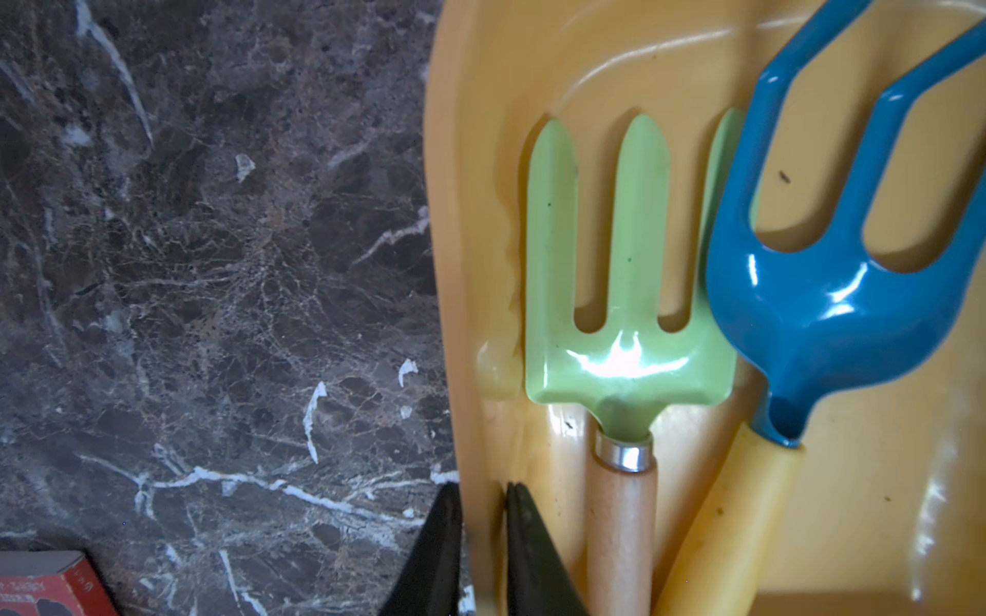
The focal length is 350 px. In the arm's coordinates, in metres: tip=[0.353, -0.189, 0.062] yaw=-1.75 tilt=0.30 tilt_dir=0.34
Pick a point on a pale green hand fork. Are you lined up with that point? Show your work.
Pale green hand fork: pixel (628, 368)
Going straight down, the gripper lands at: (482, 502)
Gap right in the picture ≈ 0.045 m
Gap up in the picture ≈ 0.024 m
Picture right, in the arm's axes = (cos(yaw), sin(yaw)) = (cos(-1.75), sin(-1.75)) = (-0.178, -0.984)
Picture up, in the arm's axes = (-sin(yaw), cos(yaw)) = (0.984, -0.178)
Move = gap right × picture right + gap up × picture up = 0.045 × (-0.178, -0.984) + 0.024 × (0.984, -0.178) = (0.016, -0.049) m
Goal = tip + move = (0.353, -0.189) + (0.016, -0.049) = (0.369, -0.238) m
Distance to move = √(0.016² + (-0.049)²) = 0.052 m
Lined up (within 0.02 m)? 0.052 ≥ 0.02, so no
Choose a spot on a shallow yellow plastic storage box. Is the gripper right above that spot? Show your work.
Shallow yellow plastic storage box: pixel (881, 542)
Going straight down, the gripper lands at: (482, 502)
Gap right in the picture ≈ 0.140 m
Gap up in the picture ≈ -0.036 m
Picture right, in the arm's axes = (cos(yaw), sin(yaw)) = (cos(-1.75), sin(-1.75)) = (-0.178, -0.984)
Picture up, in the arm's axes = (-sin(yaw), cos(yaw)) = (0.984, -0.178)
Move = gap right × picture right + gap up × picture up = 0.140 × (-0.178, -0.984) + (-0.036) × (0.984, -0.178) = (-0.060, -0.131) m
Goal = tip + move = (0.353, -0.189) + (-0.060, -0.131) = (0.293, -0.320) m
Distance to move = √((-0.060)² + (-0.131)²) = 0.144 m
Lined up (within 0.02 m)? 0.144 ≥ 0.02, so no
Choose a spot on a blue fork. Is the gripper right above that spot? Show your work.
Blue fork: pixel (837, 324)
Going straight down, the gripper lands at: (482, 502)
Gap right in the picture ≈ 0.103 m
Gap up in the picture ≈ 0.042 m
Picture right, in the arm's axes = (cos(yaw), sin(yaw)) = (cos(-1.75), sin(-1.75)) = (-0.178, -0.984)
Picture up, in the arm's axes = (-sin(yaw), cos(yaw)) = (0.984, -0.178)
Move = gap right × picture right + gap up × picture up = 0.103 × (-0.178, -0.984) + 0.042 × (0.984, -0.178) = (0.023, -0.109) m
Goal = tip + move = (0.353, -0.189) + (0.023, -0.109) = (0.376, -0.298) m
Distance to move = √(0.023² + (-0.109)²) = 0.111 m
Lined up (within 0.02 m)? 0.111 ≥ 0.02, so no
